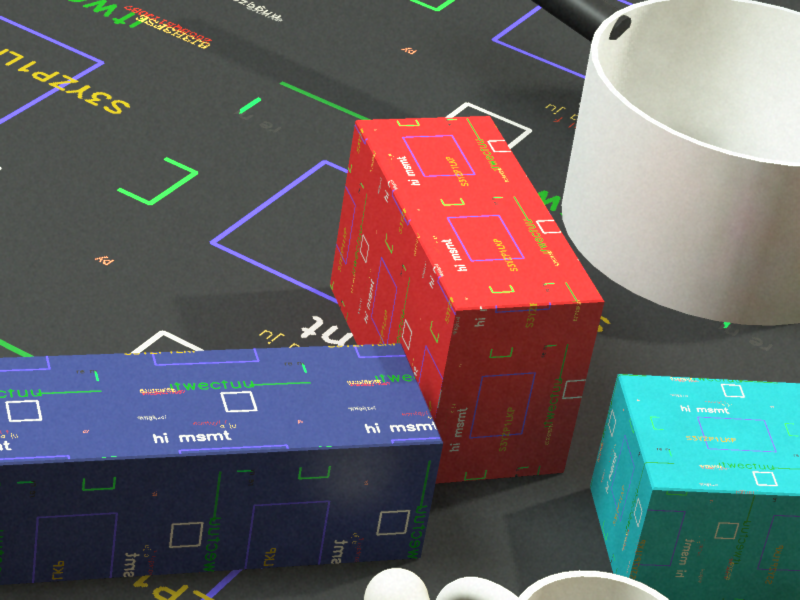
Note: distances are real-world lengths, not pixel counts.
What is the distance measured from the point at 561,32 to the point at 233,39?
0.20 m

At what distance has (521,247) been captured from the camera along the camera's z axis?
1.00 m

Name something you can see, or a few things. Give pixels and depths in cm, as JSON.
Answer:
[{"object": "box", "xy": [467, 291], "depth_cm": 96.5}]

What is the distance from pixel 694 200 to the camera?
43.81 inches

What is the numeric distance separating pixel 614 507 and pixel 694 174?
7.88 inches

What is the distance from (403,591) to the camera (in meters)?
0.91

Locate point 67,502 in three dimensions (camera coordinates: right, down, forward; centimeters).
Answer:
(-13.0, 7.9, 90.0)

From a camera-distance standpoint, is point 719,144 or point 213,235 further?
point 719,144

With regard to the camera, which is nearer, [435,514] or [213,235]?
[435,514]

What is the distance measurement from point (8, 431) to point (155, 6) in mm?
486

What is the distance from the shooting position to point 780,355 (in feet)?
3.71

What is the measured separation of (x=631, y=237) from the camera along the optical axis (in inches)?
45.03

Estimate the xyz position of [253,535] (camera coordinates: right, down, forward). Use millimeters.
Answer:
(-59, 95, 935)

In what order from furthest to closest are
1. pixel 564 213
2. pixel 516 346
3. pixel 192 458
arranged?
pixel 564 213 > pixel 516 346 > pixel 192 458

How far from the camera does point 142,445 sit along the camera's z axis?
2.960 feet

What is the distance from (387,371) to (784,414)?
0.558 feet

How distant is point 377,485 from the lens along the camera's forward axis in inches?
36.87

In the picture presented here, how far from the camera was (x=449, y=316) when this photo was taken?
3.156ft
